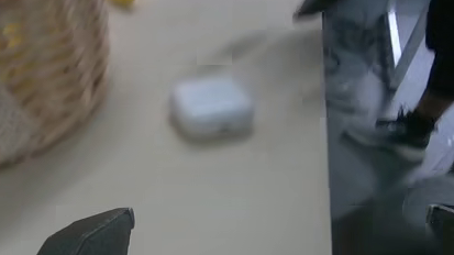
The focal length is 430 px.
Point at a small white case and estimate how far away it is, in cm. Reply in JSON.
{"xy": [211, 108], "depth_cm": 29.2}
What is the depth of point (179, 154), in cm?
27.4
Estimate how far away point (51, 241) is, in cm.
7.7
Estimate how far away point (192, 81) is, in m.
0.31
